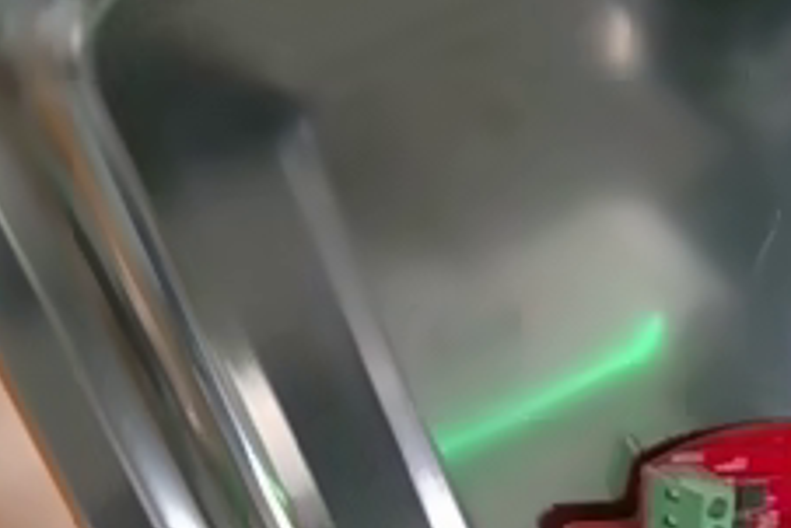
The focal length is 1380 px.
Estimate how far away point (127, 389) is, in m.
0.214
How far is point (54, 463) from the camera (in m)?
0.203
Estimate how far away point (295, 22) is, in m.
0.219
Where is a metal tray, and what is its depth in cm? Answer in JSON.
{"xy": [337, 152], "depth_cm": 22.6}
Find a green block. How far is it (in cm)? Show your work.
Pixel: (680, 519)
Edge pixels: (645, 522), (733, 522)
Size in the image = 733 - 645 = 88 px
Physical size ≈ 1.5 cm
Depth = focal length × physical size / size in the image = 1380 × 1.5 / 88 = 23.5 cm
